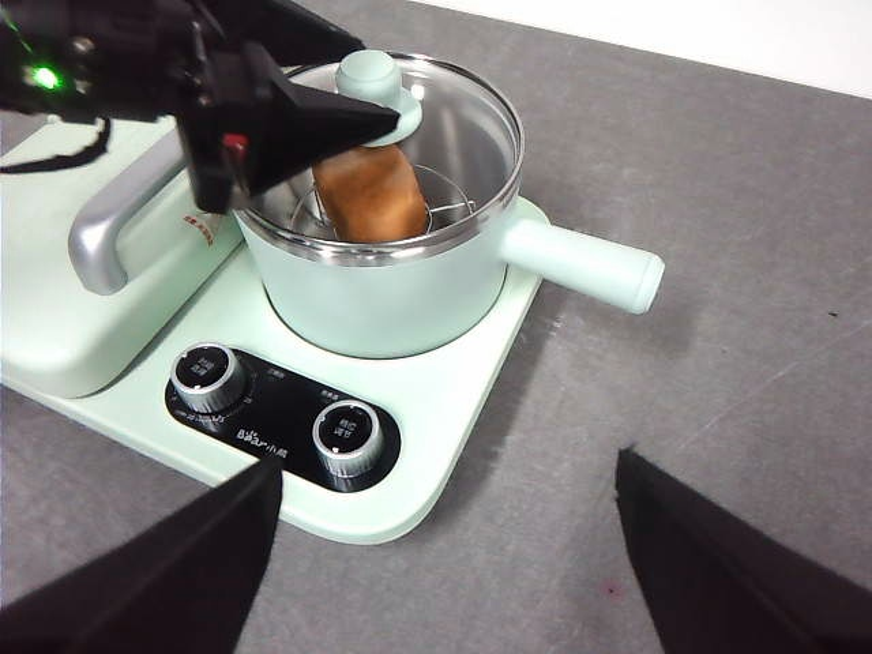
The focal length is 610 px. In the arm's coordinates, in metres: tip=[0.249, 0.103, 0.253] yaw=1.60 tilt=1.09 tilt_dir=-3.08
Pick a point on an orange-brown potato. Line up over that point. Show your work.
Orange-brown potato: pixel (369, 190)
Spot straight below the gripper: below the picture
Error right in the picture ≈ -0.045 m
Error up in the picture ≈ 0.200 m
Picture right, in the arm's axes = (cos(yaw), sin(yaw)) = (cos(1.60), sin(1.60)) = (-0.029, 1.000)
Picture up, in the arm's axes = (-sin(yaw), cos(yaw)) = (-1.000, -0.029)
Move = error right * picture right + error up * picture up = -0.045 * (-0.029, 1.000) + 0.200 * (-1.000, -0.029) = (-0.199, -0.051) m
Goal = tip + move = (0.249, 0.103) + (-0.199, -0.051) = (0.050, 0.052) m
Length of the move = sqrt((-0.199)^2 + (-0.051)^2) = 0.205 m
Lined up already (within 0.02 m)? 0.205 >= 0.02, so no
